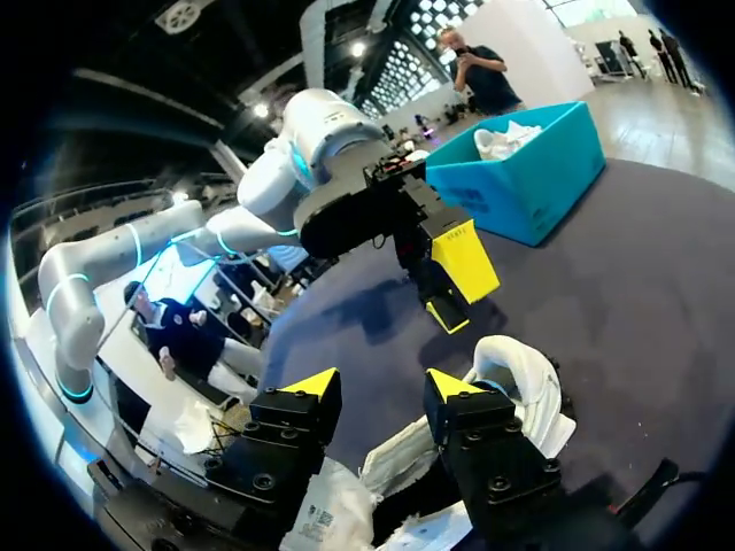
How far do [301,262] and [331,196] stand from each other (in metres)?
3.175

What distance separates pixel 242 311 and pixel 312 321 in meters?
3.334

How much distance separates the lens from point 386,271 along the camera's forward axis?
0.548 m

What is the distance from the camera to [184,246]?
0.433 meters

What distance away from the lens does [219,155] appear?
14.925 feet

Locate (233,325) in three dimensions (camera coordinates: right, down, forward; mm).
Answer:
(-2144, 618, 2941)

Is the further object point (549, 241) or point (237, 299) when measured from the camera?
point (237, 299)

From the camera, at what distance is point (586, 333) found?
0.174 meters

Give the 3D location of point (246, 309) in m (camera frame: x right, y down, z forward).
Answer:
(-2.161, 0.428, 3.353)

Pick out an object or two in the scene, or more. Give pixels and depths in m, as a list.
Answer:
- shoe (523, 380): 0.095 m

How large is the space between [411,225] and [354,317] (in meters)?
0.315

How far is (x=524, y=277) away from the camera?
0.926 ft

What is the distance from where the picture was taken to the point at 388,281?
1.662 ft

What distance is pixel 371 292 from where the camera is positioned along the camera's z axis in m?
0.520

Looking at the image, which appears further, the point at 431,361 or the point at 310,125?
the point at 431,361

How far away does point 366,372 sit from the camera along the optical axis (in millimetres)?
345

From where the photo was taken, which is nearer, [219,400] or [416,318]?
[416,318]

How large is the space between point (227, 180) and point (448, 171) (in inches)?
279.71
